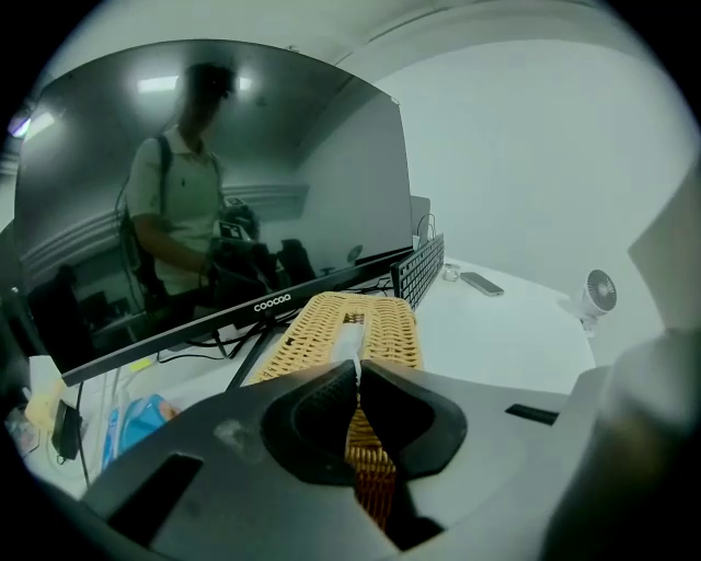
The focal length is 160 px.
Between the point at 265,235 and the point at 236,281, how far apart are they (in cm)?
5.7

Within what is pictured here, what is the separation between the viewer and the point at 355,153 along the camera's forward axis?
0.212m

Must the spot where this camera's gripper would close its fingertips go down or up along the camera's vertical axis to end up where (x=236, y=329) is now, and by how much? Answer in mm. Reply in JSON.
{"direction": "down", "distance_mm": 39}

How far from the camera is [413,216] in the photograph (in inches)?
19.23

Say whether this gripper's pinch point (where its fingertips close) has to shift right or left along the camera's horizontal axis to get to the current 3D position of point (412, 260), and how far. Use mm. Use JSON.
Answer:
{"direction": "right", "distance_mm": 99}

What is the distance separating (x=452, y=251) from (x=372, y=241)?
0.597 m

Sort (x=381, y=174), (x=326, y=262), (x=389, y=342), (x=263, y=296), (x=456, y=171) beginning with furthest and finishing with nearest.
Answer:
1. (x=456, y=171)
2. (x=381, y=174)
3. (x=326, y=262)
4. (x=263, y=296)
5. (x=389, y=342)

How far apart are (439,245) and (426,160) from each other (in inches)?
17.86

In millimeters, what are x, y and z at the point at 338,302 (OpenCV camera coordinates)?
(-18, 29, 205)

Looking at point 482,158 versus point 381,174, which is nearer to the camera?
point 381,174

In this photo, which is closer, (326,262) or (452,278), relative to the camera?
(326,262)

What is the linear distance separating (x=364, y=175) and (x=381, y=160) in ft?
0.194

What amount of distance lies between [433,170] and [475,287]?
1.810 feet

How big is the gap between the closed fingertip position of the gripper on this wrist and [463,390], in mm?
68

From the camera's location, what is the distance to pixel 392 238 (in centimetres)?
30.2

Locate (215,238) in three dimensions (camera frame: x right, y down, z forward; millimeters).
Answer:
(-131, -40, 128)

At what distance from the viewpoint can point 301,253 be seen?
0.192 m

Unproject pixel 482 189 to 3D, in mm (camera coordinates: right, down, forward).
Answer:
(504, -356, 500)

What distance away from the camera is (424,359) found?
23.0 cm

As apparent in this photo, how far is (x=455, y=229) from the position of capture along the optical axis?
645 mm

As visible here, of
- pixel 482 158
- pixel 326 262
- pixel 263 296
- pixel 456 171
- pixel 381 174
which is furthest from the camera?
pixel 456 171

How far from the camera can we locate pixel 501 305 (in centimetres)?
34.3

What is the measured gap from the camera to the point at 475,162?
0.477 meters

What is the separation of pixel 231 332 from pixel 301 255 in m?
0.219

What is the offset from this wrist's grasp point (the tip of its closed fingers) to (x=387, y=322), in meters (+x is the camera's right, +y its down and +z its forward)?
(0.028, -0.008, 0.061)

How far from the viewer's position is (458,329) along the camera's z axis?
28.5cm

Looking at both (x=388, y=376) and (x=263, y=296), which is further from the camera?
(x=263, y=296)
